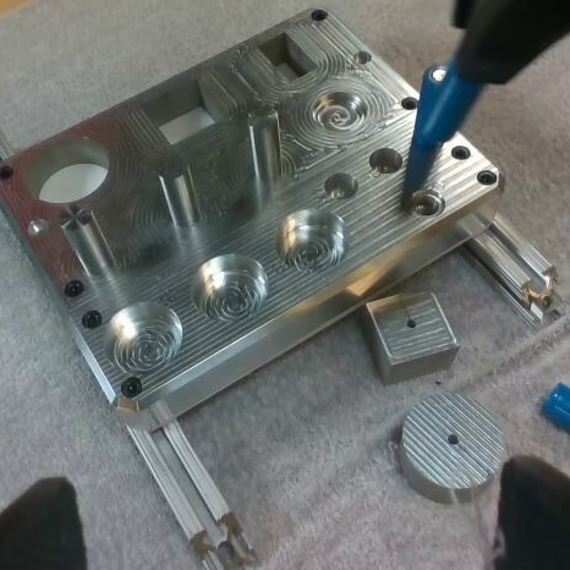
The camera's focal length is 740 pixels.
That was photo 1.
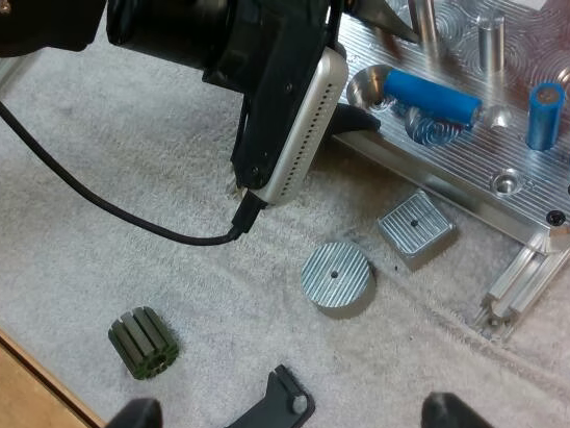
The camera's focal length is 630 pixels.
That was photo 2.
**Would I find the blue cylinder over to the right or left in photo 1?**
right

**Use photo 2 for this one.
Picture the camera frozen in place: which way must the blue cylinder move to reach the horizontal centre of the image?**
left

